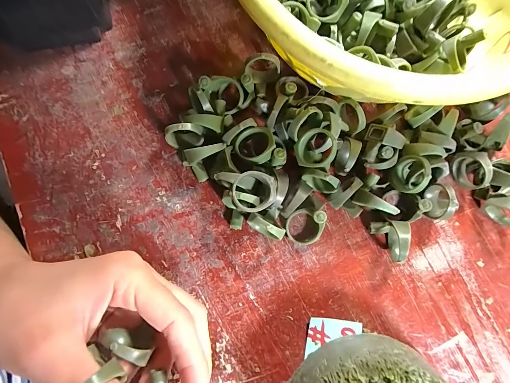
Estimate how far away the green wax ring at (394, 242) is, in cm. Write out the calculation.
Edges: (395, 220), (395, 262)
Actual size ≈ 2.9 cm
Size in the image = 262 - 220 = 42 px
Focal length ≈ 270 px
Depth = focal length × actual size / size in the image = 270 × 2.9 / 42 = 18.6 cm
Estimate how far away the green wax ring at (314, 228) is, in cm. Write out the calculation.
Edges: (285, 224), (326, 224)
Actual size ≈ 2.8 cm
Size in the image = 326 - 285 = 41 px
Depth = focal length × actual size / size in the image = 270 × 2.8 / 41 = 18.4 cm
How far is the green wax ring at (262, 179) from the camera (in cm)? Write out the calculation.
Edges: (231, 192), (276, 192)
Actual size ≈ 2.9 cm
Size in the image = 276 - 231 = 45 px
Depth = focal length × actual size / size in the image = 270 × 2.9 / 45 = 17.4 cm
